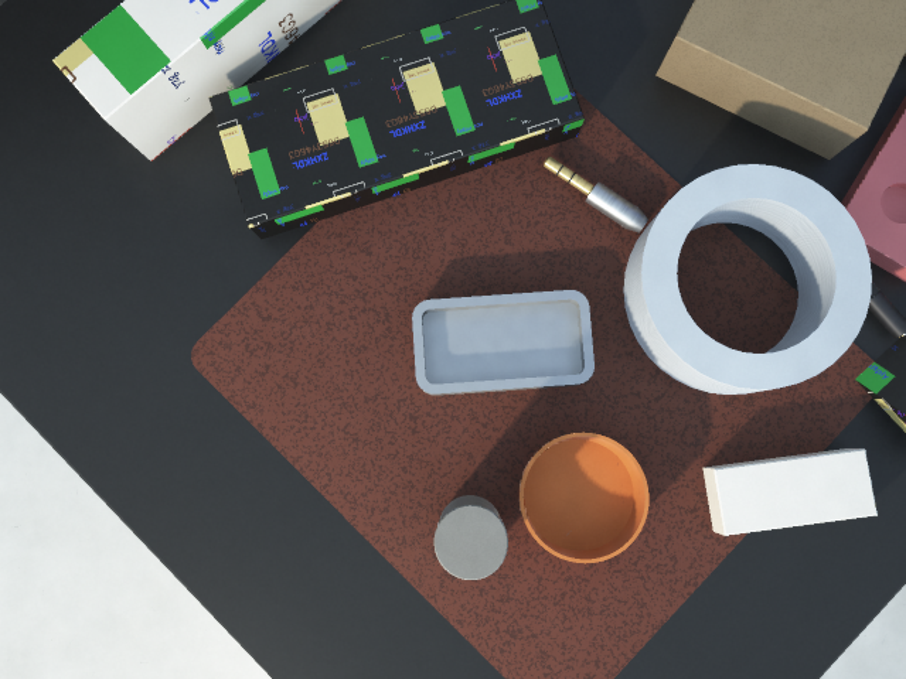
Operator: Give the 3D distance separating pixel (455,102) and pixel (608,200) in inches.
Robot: 4 in.
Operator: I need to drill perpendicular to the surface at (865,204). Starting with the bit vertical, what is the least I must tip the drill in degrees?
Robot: 0°.
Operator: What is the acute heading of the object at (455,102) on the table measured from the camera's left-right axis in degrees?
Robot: 18°.
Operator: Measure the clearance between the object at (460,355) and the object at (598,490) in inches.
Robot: 1 in.
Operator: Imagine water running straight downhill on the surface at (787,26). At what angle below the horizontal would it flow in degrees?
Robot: 0°.
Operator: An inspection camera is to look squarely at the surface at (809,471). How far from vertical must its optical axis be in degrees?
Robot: 0°.
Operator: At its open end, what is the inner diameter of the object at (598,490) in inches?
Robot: 2 in.
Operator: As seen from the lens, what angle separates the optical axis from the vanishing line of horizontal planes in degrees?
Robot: 83°.
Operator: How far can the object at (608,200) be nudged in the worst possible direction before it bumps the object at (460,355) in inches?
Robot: 2 in.
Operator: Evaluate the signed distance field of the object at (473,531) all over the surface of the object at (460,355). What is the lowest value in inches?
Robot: 2 in.
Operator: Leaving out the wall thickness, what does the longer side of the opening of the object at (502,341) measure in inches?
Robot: 3 in.
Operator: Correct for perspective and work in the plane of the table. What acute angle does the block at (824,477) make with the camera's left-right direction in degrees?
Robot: 8°.
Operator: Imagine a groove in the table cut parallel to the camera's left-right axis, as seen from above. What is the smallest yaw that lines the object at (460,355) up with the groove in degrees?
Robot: 4°.
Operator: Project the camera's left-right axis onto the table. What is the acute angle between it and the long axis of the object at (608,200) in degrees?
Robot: 35°.
